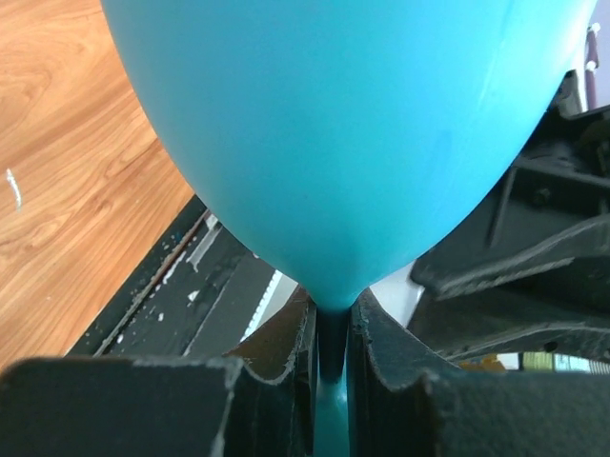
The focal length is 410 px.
(1) If I'm looking through this camera, how far away is pixel (301,334)?
Solution: 90 mm
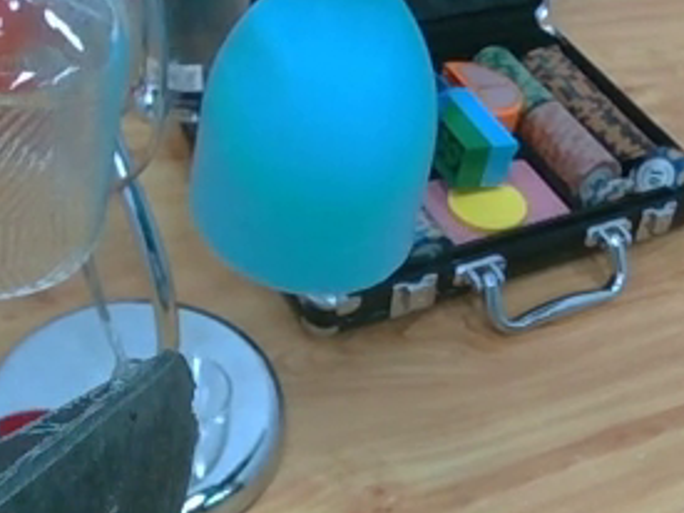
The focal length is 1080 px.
(2) If I'm looking through this camera, how far away is pixel (590,145)?
Solution: 693 mm
